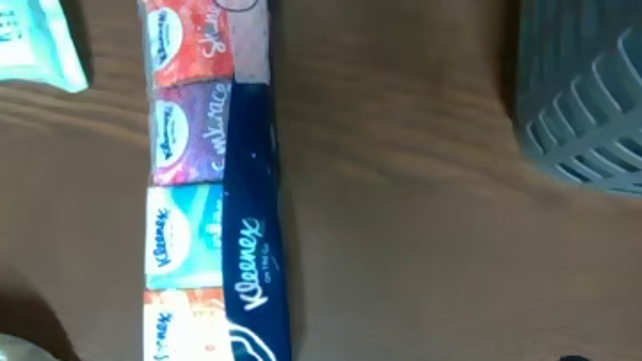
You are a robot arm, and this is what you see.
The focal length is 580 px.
So is the spot at <219, 120> further from the camera than 22 inches, would you say?
no
which is deeper the spot at <139, 66> or the spot at <580, 162>
Reply in plain English.
Of the spot at <139, 66> and the spot at <580, 162>, the one with the larger depth is the spot at <139, 66>.
Camera-to-spot at <114, 315> range? No need to be exact. Reply in plain English.
The distance from the camera to the spot at <114, 315> is 13 inches.
How far do you reckon the spot at <269, 96> is from the spot at <383, 299>? No need to be exact. Reply in plain English.
The estimated distance from the spot at <383, 299> to the spot at <269, 96> is 5 inches.
Depth-wise, which is further back, the spot at <377, 36> or the spot at <269, 96>? Reply in plain English.
Checking the spot at <377, 36> against the spot at <269, 96>, the farther from the camera turns out to be the spot at <377, 36>.
Checking: how far is the spot at <383, 299> from my camera right now? No need to be exact. Reply in plain English.
From the viewpoint of this photo, the spot at <383, 299> is 14 inches away.
